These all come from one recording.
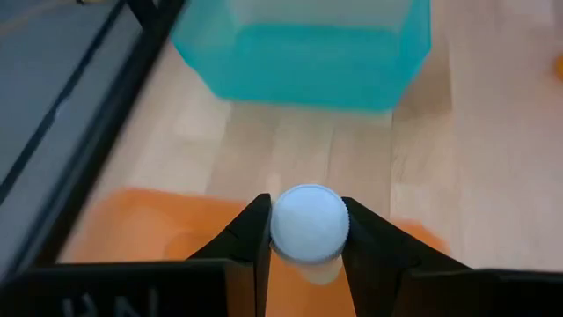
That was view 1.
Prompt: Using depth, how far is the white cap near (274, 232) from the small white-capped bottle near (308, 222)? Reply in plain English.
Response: Between the white cap near (274, 232) and the small white-capped bottle near (308, 222), the distance is 1.0 cm.

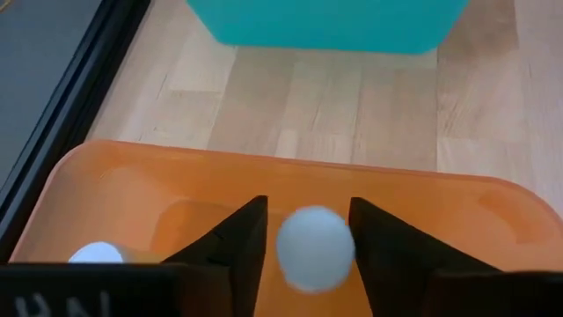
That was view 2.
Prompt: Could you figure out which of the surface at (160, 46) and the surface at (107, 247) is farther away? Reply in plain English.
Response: Comparing the surface at (107, 247) and the surface at (160, 46), the more distant object is the surface at (160, 46).

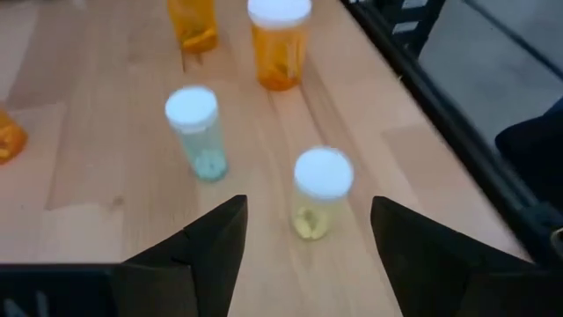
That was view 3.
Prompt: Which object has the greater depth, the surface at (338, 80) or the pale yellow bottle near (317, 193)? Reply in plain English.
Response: Ranking the surface at (338, 80) and the pale yellow bottle near (317, 193) by depth, the farther comes out as the surface at (338, 80).

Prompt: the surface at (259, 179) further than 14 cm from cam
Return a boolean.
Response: True

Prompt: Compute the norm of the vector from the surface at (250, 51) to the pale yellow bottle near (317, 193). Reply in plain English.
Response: In the real scene, the surface at (250, 51) and the pale yellow bottle near (317, 193) are separated by 20.0 cm, point to point.

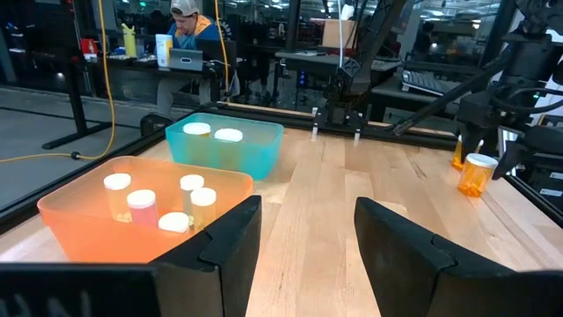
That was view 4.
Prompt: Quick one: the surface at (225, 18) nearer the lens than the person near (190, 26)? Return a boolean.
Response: False

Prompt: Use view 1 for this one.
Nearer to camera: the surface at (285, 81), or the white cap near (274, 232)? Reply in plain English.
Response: In the comparison between the surface at (285, 81) and the white cap near (274, 232), the closer to the camera is the white cap near (274, 232).

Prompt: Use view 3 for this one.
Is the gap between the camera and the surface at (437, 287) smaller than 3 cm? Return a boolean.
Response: False

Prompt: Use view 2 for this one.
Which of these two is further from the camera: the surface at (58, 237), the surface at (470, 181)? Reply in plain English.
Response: Depth comparison of the surface at (58, 237) and the surface at (470, 181): the farther is the surface at (58, 237).

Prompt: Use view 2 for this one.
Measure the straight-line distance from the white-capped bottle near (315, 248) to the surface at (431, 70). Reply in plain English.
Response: Measured in 3D, the distance from the white-capped bottle near (315, 248) to the surface at (431, 70) is 14.9 cm.

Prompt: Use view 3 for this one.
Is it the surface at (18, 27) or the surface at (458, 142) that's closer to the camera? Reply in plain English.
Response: Between the surface at (458, 142) and the surface at (18, 27), the nearer to the camera turns out to be the surface at (458, 142).

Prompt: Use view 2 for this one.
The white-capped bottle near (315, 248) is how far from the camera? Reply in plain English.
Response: The white-capped bottle near (315, 248) sits 9.1 cm from the camera.

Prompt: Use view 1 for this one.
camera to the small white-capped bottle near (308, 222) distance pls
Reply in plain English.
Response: The camera sees the small white-capped bottle near (308, 222) at a depth of 8.4 cm.

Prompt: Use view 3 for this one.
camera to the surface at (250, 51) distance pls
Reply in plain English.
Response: From the lens, the surface at (250, 51) is about 27.5 cm away.

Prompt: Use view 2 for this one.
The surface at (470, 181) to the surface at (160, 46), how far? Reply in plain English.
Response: The distance separating the surface at (470, 181) and the surface at (160, 46) is roughly 23.3 cm.

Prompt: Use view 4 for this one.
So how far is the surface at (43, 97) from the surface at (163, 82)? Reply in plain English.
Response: The vector from the surface at (43, 97) to the surface at (163, 82) has a length of 249.6 cm.

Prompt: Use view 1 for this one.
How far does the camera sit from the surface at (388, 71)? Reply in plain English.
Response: Looking through the camera, the surface at (388, 71) is about 19.0 cm away.

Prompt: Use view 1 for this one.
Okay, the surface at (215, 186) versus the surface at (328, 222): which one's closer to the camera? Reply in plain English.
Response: Out of the surface at (215, 186) and the surface at (328, 222), closest to the camera is the surface at (328, 222).

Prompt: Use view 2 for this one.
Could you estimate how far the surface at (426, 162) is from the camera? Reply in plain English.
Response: The surface at (426, 162) is at a depth of 15.9 cm.

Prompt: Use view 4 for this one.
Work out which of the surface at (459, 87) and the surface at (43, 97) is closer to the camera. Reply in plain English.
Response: Of the surface at (43, 97) and the surface at (459, 87), the one nearer the lens is the surface at (459, 87).

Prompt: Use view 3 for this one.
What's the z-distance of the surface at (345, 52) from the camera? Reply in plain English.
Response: Relative to the camera, the surface at (345, 52) sits at a depth of 28.1 cm.

